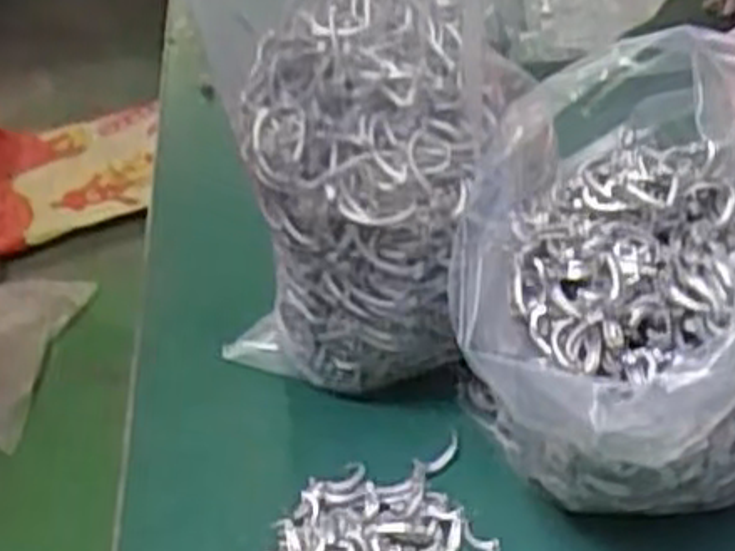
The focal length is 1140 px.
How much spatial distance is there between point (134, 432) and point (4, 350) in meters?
1.27

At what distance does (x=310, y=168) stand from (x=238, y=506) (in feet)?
0.45

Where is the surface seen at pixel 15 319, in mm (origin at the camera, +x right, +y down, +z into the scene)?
(-514, 66, 1758)

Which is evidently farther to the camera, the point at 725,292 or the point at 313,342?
the point at 313,342

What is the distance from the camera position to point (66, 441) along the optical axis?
5.282 feet

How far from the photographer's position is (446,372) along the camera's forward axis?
0.49 metres

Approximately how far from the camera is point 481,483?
1.482 ft

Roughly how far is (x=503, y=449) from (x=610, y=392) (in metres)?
0.13

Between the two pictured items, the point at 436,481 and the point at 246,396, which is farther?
the point at 246,396

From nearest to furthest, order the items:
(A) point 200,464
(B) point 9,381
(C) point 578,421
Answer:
1. (C) point 578,421
2. (A) point 200,464
3. (B) point 9,381

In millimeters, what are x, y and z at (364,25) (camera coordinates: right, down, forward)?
(-1, -93, 435)

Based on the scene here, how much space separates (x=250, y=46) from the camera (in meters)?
0.43

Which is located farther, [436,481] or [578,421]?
[436,481]

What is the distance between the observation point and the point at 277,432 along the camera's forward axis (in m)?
0.50

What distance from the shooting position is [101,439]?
5.276ft

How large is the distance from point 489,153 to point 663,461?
13.1cm

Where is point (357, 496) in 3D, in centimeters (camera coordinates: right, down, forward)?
(-0.4, 8.7, 44.7)

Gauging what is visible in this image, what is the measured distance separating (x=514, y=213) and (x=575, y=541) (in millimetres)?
132

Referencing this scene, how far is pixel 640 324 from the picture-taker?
34.4 cm

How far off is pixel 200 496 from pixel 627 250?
210mm

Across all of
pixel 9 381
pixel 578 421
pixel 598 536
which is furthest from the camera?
pixel 9 381

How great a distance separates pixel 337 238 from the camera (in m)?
0.43

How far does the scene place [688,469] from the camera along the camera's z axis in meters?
0.35
